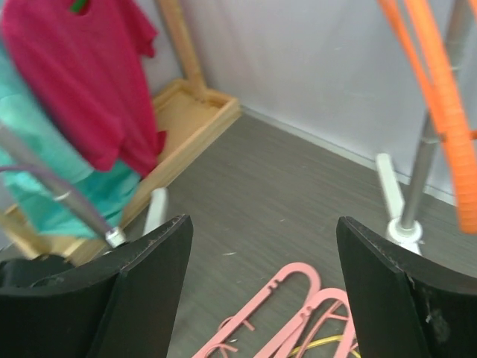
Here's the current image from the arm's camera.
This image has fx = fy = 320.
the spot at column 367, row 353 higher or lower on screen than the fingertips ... lower
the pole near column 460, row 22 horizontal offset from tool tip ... right by 17.4 cm
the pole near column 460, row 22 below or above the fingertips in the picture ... above
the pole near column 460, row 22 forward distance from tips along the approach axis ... 20.8 cm
